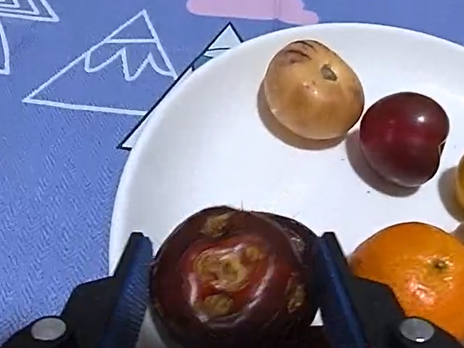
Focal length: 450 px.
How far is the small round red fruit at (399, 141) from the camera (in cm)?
18.6
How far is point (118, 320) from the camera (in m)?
0.087
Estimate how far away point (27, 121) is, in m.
0.201
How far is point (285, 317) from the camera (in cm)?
10.6
